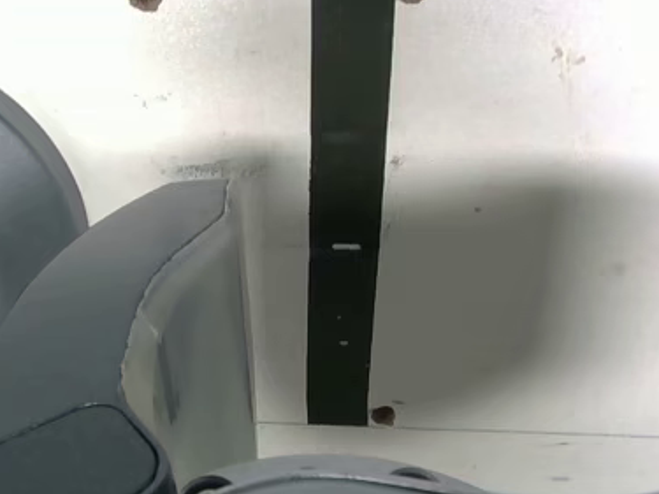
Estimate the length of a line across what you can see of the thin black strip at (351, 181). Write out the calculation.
Actual size ≈ 1.9 cm
Opposite edges: (312, 179), (382, 183)
Apparent size = √((382 − 312)² + (183 − 179)²) = 70 px
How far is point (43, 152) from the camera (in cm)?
18.3
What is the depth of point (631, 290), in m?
0.20
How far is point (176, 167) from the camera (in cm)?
18.9
